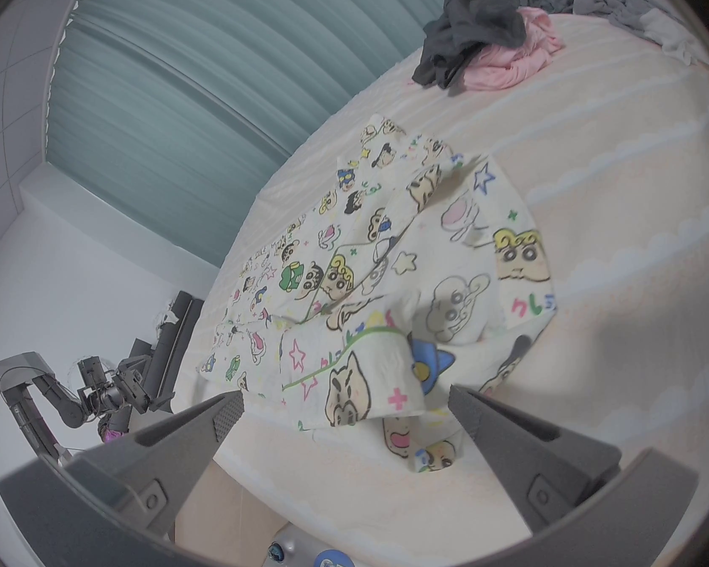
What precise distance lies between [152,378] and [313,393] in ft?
7.518

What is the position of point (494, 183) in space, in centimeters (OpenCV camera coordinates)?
(10.7, -7.5, 14.1)

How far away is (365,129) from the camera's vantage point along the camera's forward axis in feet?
1.111

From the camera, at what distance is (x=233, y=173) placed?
144.3 centimetres

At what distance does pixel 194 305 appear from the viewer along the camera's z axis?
6.333ft

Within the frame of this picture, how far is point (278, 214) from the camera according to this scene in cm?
61.9

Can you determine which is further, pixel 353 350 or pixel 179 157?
pixel 179 157

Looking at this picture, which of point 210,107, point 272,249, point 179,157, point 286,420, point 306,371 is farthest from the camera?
point 179,157

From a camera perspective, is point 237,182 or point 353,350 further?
point 237,182

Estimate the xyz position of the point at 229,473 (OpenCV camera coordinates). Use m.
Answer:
(-0.171, 0.269, 0.217)

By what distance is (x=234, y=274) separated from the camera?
0.672 metres

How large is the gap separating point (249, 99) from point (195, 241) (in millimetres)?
1530

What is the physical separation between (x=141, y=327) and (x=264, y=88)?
7.720ft

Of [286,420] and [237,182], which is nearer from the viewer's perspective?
[286,420]

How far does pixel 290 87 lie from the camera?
3.355 ft

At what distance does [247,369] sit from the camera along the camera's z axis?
271 millimetres

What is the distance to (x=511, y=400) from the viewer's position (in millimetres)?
92

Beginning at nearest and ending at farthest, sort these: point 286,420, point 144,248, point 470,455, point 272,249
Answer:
1. point 470,455
2. point 286,420
3. point 272,249
4. point 144,248

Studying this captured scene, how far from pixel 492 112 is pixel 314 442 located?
0.390m

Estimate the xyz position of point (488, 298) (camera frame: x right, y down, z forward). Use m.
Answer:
(0.079, 0.009, 0.119)

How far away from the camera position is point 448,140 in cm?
22.6

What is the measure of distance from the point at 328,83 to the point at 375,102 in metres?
0.812

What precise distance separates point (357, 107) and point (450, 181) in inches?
30.54
